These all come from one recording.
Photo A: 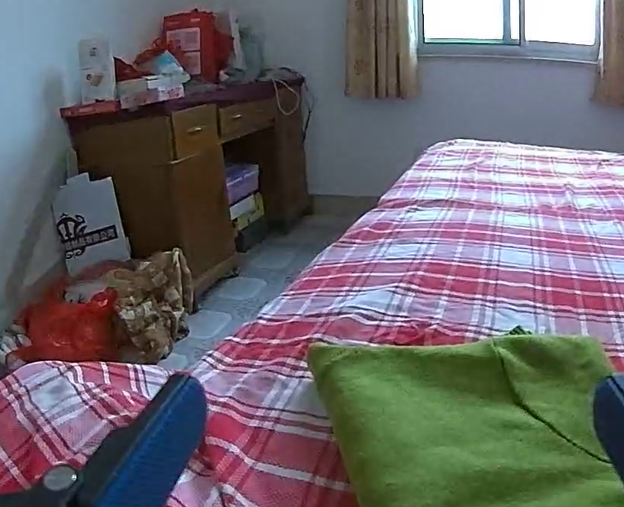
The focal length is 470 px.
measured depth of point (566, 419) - 0.3 metres
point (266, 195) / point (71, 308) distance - 1.2 metres
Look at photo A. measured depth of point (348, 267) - 0.6 metres
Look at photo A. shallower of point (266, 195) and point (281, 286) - point (281, 286)
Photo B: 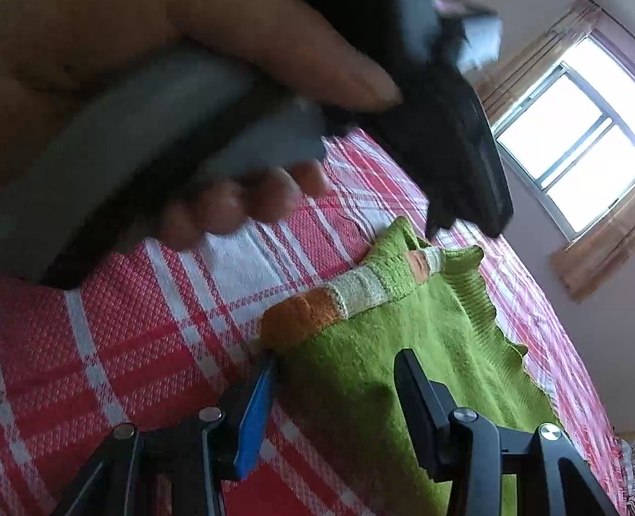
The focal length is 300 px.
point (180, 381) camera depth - 0.1 metres
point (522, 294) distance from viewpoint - 0.6 metres
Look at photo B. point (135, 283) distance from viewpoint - 0.1 metres
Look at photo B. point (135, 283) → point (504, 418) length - 0.3 metres
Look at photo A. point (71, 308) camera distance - 1.5 metres
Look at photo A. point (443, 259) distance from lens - 0.6 metres
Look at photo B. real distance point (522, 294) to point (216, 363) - 0.7 metres
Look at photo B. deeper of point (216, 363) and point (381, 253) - point (381, 253)
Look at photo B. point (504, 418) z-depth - 0.2 metres
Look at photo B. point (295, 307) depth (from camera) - 0.1 metres
